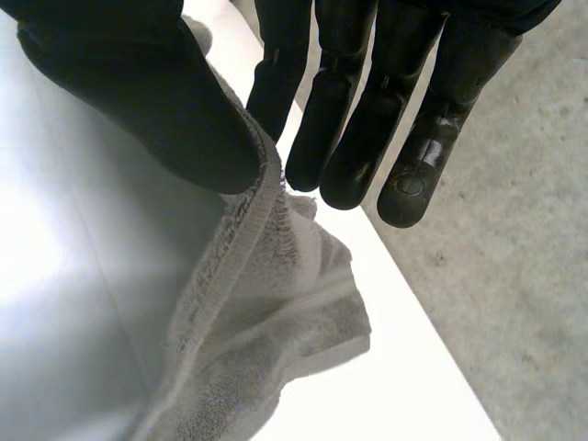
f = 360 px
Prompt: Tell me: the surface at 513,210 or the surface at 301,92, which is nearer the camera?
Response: the surface at 513,210

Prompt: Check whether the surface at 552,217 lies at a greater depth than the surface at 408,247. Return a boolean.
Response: false

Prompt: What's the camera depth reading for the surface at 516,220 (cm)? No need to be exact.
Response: about 58 cm

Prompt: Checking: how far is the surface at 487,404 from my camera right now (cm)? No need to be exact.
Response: about 61 cm

